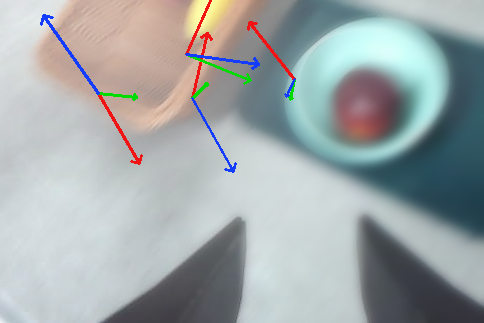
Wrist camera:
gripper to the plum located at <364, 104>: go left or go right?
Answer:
right
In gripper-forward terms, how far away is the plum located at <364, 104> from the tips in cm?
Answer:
23.4 cm
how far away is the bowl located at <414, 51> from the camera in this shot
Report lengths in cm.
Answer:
38.1 cm
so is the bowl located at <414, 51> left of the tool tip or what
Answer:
no
